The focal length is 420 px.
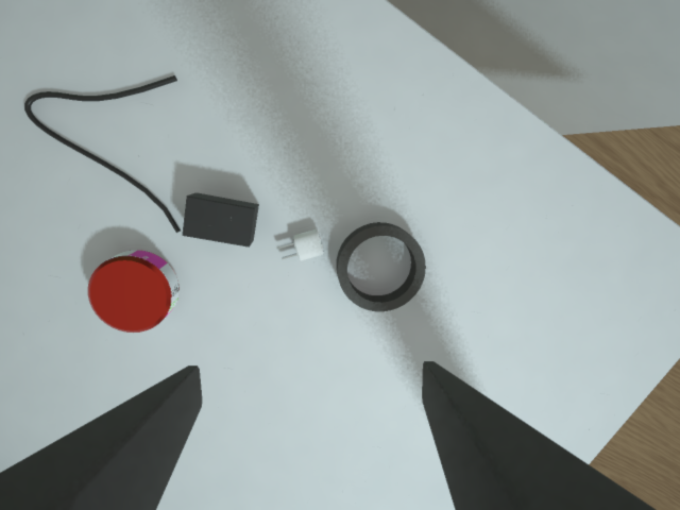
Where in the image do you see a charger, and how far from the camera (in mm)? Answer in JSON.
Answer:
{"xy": [306, 245], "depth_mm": 451}

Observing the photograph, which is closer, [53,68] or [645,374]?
[53,68]

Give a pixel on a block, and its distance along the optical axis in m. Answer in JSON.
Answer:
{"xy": [220, 219], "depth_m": 0.420}

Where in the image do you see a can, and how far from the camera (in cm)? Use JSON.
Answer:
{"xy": [133, 291], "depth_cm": 43.4}

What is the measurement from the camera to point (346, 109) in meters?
0.441

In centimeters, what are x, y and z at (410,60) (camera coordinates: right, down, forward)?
(7.3, -20.2, 43.4)

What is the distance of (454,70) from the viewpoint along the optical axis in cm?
43.9

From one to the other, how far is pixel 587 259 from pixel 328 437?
1.258ft

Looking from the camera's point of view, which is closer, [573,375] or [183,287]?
[183,287]

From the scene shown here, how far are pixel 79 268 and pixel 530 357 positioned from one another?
1.776 ft

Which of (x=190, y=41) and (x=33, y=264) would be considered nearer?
(x=190, y=41)

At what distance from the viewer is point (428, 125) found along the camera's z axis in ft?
1.478

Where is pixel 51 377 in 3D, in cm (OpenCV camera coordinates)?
(-33.5, 14.3, 48.6)

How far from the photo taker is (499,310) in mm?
506

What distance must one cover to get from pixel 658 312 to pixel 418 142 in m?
0.374

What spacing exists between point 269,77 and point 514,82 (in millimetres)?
815

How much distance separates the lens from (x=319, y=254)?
1.500 feet

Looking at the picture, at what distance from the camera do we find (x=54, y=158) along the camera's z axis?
17.01 inches

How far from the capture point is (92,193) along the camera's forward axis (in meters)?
0.443

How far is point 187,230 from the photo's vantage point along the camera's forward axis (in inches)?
16.56
